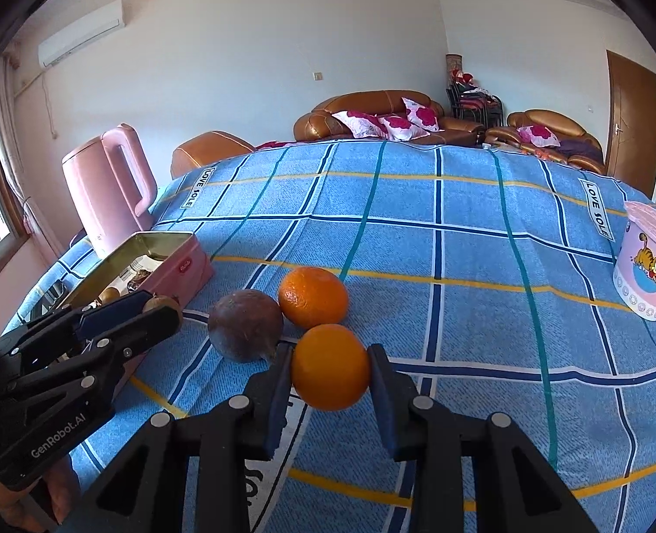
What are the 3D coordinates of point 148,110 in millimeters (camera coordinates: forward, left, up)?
(1539, 1455, 1305)

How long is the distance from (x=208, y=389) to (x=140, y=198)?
0.41 metres

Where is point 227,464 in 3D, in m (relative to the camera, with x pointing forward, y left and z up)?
(0.048, 0.025, -0.047)

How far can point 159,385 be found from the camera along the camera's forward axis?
0.15 m

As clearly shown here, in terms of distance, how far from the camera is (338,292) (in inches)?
6.60

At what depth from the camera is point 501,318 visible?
153 mm

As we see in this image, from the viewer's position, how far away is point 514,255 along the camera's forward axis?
7.83 inches

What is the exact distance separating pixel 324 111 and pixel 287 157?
224.9 centimetres

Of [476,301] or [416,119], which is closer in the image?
[476,301]

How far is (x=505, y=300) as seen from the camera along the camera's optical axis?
16.5 cm

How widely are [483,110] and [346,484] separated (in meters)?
3.89

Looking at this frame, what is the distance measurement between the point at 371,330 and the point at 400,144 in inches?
10.72

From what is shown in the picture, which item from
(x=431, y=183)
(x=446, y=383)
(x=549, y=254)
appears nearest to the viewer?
(x=446, y=383)

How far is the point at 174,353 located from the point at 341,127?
91.89 inches

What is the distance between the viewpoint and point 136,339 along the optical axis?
0.10 meters

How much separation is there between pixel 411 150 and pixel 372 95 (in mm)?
2706

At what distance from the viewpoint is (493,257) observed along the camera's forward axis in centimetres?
20.4

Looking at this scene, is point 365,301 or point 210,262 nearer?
point 365,301

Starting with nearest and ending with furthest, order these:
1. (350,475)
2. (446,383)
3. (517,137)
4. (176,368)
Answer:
(350,475) → (446,383) → (176,368) → (517,137)

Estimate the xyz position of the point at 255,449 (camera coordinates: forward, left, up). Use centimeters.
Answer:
(6.0, 2.1, -5.1)

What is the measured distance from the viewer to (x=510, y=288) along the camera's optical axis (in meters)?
0.17

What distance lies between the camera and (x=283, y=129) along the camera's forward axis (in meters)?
2.31

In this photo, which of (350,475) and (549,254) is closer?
(350,475)
